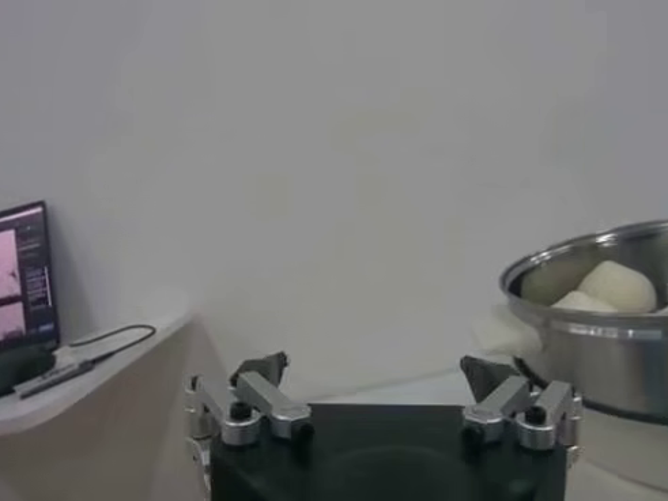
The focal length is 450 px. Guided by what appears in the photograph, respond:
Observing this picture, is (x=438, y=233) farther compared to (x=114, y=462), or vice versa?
(x=114, y=462)

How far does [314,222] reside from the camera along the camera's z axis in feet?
2.461

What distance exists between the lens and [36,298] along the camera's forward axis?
0.807 metres

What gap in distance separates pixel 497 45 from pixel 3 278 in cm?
92.5

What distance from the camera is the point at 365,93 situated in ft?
2.339

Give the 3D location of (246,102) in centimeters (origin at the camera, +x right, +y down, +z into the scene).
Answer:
(-14.3, -24.4, 75.0)

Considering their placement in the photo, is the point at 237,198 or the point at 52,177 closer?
the point at 237,198

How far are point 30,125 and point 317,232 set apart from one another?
56.0cm

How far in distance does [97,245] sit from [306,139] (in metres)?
0.430

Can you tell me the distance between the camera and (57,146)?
824mm

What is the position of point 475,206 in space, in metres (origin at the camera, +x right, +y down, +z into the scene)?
(0.225, -0.070, 0.699)

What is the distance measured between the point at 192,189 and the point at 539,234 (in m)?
0.579

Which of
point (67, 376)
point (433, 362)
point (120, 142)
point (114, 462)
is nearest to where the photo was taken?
point (67, 376)

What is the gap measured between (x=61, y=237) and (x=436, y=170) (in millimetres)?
680

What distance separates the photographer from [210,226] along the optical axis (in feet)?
2.577

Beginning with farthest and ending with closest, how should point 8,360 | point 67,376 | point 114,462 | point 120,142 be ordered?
point 114,462
point 120,142
point 8,360
point 67,376

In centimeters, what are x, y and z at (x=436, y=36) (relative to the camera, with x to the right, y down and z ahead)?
(15.9, -33.2, 68.4)

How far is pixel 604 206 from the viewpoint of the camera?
0.660 metres

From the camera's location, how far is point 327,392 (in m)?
0.778

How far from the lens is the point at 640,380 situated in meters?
0.269

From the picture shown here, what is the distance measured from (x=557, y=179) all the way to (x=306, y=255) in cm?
41.6

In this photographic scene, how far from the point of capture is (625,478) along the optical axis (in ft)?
1.027

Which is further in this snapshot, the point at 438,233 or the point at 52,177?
the point at 52,177
